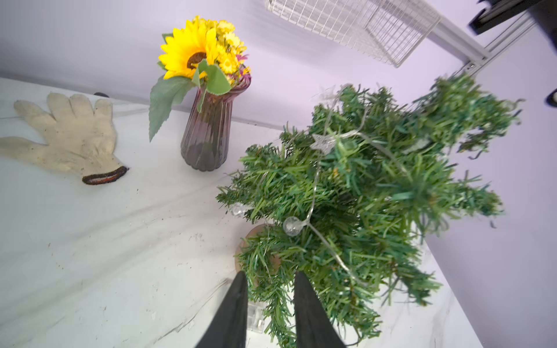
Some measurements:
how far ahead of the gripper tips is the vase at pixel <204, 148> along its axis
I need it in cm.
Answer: 30.7 cm
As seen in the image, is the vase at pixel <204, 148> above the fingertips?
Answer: yes
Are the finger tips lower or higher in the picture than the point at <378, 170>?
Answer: lower
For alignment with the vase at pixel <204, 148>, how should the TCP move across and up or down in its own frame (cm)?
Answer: left by 14.0 cm, then down by 5.0 cm
